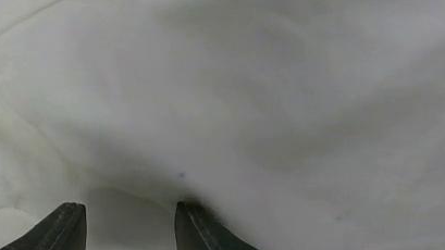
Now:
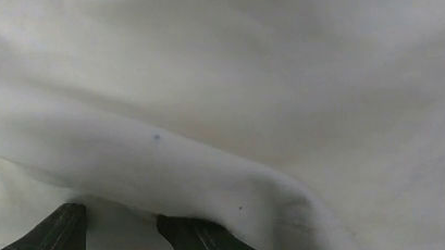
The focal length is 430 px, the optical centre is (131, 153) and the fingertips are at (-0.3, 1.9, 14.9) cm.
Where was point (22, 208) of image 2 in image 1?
[78, 187]
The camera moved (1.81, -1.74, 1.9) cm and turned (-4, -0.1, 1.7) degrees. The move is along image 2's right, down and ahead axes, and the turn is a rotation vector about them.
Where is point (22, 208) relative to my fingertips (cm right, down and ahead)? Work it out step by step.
Same point in image 1: (78, 187)
Lens distortion: small
Corrected for the turn = (78, 187) rotated by (4, 0.1, -1.7) degrees = (80, 158)
Disparity in x = 80 − 22 = 58 px
Pixels from centre = 80 − 131 = -51 px
Depth = (focal length × move right − pixels from centre × move ahead) / disparity = (430 × 1.81 − (-51) × 1.9) / 58 = (778.3 − (-96.9)) / 58 = 875.2 / 58 = 15.1 cm
Right of the camera = (x − centre x) × depth / focal length = (22 − 131) × 15.1 / 430 = -3.8 cm
Down from the camera = (y − centre y) × depth / focal length = (208 − 153) × 15.1 / 430 = 1.9 cm
Offset = (right, down, depth) − fingertips = (-3.8, 1.9, 15.1) − (-0.3, 1.9, 14.9) = (-3.5, 0.0, 0.2) cm
Between the fingers? maybe
